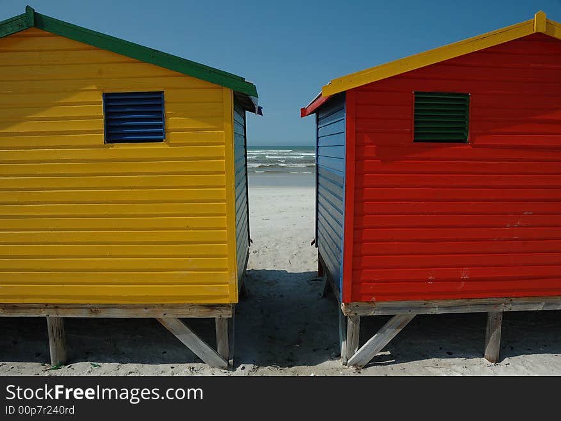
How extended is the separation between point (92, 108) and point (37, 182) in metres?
1.28

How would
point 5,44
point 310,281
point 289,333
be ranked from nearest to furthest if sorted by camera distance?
point 5,44 < point 289,333 < point 310,281

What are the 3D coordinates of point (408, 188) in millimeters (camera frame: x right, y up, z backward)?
(1762, 301, -5945)

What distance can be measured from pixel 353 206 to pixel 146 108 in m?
3.08

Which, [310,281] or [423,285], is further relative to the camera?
[310,281]

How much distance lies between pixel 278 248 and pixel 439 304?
22.7 ft

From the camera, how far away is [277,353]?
7055 mm

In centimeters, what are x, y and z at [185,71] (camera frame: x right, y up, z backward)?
(-123, 180, -558)

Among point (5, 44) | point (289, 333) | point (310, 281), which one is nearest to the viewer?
point (5, 44)

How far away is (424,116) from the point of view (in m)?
5.92

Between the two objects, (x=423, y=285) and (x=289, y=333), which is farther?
(x=289, y=333)

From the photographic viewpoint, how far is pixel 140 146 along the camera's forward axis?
19.1ft

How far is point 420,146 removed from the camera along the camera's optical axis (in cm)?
589

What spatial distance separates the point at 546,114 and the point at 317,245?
17.8 ft

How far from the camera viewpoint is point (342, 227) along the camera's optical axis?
20.1 feet

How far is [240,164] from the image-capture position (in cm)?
785

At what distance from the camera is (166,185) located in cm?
585

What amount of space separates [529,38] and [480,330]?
15.5 feet

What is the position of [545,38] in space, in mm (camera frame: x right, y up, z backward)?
(3594, 2338, -5851)

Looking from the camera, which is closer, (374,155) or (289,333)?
(374,155)

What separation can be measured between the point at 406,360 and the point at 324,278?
310 cm

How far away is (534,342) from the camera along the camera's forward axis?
23.4ft

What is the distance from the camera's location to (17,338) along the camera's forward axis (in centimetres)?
719
